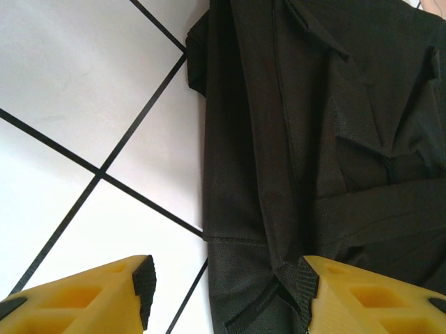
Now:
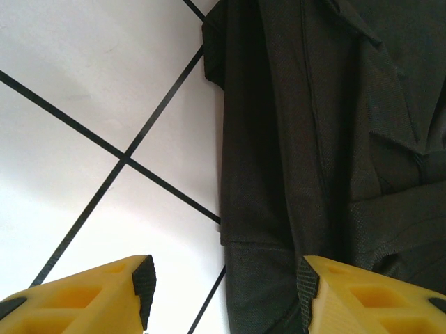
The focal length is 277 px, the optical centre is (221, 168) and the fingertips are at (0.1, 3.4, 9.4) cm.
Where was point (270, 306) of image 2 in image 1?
[248, 297]
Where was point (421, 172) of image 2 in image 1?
[389, 173]
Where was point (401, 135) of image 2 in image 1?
[367, 139]
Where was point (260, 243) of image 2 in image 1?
[239, 238]
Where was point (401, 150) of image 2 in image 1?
[367, 153]
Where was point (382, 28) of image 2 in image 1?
[350, 43]
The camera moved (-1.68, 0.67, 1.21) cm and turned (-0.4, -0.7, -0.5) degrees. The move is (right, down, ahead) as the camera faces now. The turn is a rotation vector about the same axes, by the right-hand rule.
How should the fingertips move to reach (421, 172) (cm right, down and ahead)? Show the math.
Match in image 1: (389, 173)
Lens distortion: small
Corrected for the turn = (389, 173) rotated by (0.4, 0.7, 0.5) degrees = (394, 173)
Shift in x = 394 - 421 = -27 px
Pixels from centre = 394 - 221 = 173 px
Depth = (focal length × move right - pixels from centre × move ahead) / shift = (277 × (-1.68) - 173 × 1.21) / (-27) = (-465.36 - 209.33) / (-27) = -674.69 / (-27) = 25.0 cm
Right of the camera ≈ 18.3 cm
Down from the camera ≈ 0.4 cm
From the fingertips = (right, down, depth) - fingertips = (18.3, 0.4, 25.0) - (0.1, 3.4, 9.4) = (18.2, -3.0, 15.6) cm
Between the fingers? no
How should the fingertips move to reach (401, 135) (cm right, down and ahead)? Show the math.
Match in image 1: (367, 139)
Lens distortion: small
Corrected for the turn = (367, 139) rotated by (0.4, 0.7, 0.5) degrees = (372, 138)
Shift in x = 372 - 401 = -29 px
Pixels from centre = 372 - 221 = 151 px
Depth = (focal length × move right - pixels from centre × move ahead) / shift = (277 × (-1.68) - 151 × 1.21) / (-29) = (-465.36 - 182.71) / (-29) = -648.07 / (-29) = 22.3 cm
Right of the camera ≈ 14.7 cm
Down from the camera ≈ -2.7 cm
From the fingertips = (right, down, depth) - fingertips = (14.7, -2.7, 22.3) - (0.1, 3.4, 9.4) = (14.6, -6.1, 12.9) cm
Between the fingers? no
